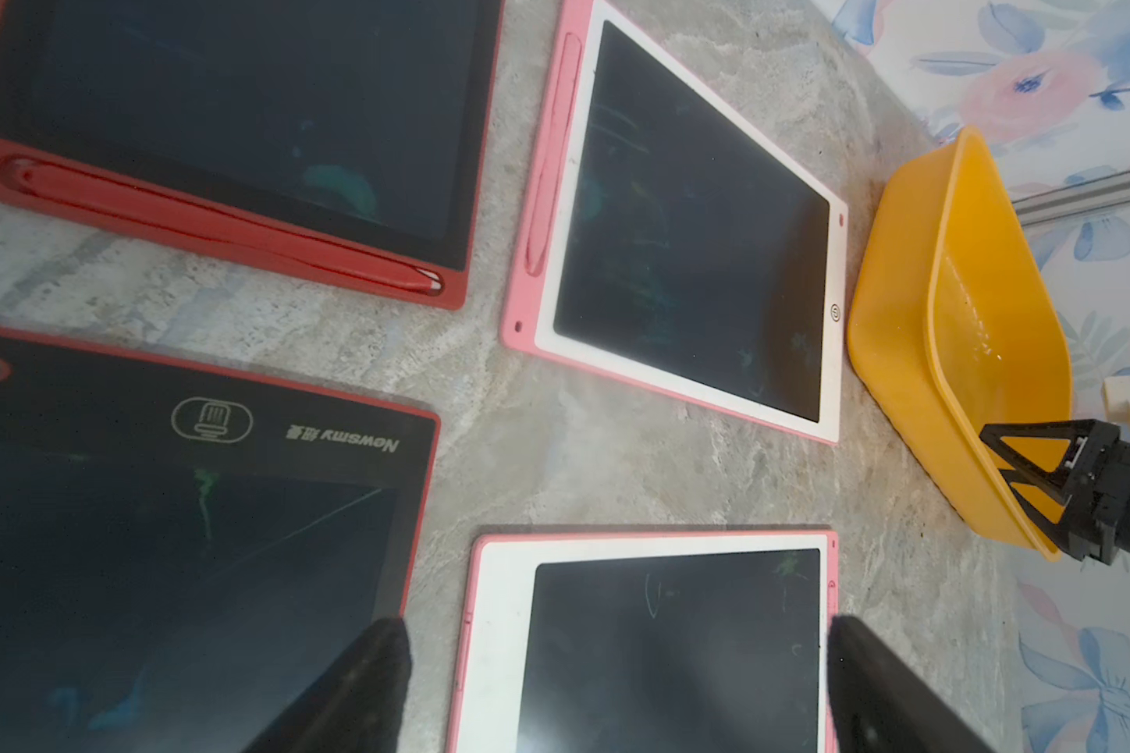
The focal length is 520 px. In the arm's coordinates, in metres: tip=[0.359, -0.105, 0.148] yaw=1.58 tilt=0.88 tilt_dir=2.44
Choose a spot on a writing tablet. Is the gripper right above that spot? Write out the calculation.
Writing tablet: at (149, 525)
Spot straight below the gripper: (403, 531)
Gap right in the picture ≈ -0.072 m
Gap up in the picture ≈ 0.010 m
Picture right, in the arm's axes = (cos(yaw), sin(yaw)) = (cos(1.58), sin(1.58)) = (-0.009, 1.000)
Picture up, in the arm's axes = (-sin(yaw), cos(yaw)) = (-1.000, -0.009)
Move = gap right × picture right + gap up × picture up = -0.072 × (-0.009, 1.000) + 0.010 × (-1.000, -0.009) = (-0.009, -0.072) m
New position = tip + move = (0.359, -0.105) + (-0.009, -0.072) = (0.350, -0.177) m
Length of the move = √((-0.009)² + (-0.072)²) = 0.073 m
Lined up (within 0.02 m)? 0.073 ≥ 0.02, so no
